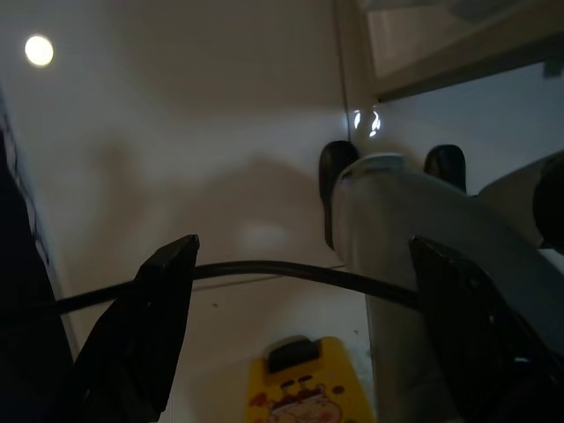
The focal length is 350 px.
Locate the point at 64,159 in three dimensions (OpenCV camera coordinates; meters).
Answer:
(-0.339, -0.082, 0.545)

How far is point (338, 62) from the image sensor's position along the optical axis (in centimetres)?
54.0

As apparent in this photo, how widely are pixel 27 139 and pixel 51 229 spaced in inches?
5.61

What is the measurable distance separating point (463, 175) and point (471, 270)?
0.55 m

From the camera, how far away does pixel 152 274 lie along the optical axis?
3.33 inches

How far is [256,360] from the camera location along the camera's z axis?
64.0cm

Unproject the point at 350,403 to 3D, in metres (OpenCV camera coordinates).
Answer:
(0.110, 0.309, 0.563)

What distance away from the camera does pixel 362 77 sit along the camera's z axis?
1.795 ft

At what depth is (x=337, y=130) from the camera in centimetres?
56.9

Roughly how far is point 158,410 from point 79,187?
562 mm

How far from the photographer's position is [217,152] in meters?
0.56

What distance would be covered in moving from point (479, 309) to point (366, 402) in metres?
0.58

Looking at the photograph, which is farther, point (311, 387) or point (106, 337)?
point (311, 387)

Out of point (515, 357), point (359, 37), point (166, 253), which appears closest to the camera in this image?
point (515, 357)

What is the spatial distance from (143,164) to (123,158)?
0.101ft

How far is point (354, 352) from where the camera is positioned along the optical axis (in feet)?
2.17

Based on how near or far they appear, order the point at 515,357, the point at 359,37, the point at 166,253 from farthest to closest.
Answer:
the point at 359,37 > the point at 166,253 > the point at 515,357

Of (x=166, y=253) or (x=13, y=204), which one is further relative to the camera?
(x=13, y=204)

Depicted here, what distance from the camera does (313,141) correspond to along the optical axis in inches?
22.48

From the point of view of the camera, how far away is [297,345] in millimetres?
637

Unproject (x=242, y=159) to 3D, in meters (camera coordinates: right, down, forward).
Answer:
(-0.063, -0.083, 0.567)

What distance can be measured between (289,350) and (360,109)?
0.43 meters

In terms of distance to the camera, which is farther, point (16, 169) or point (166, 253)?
point (16, 169)
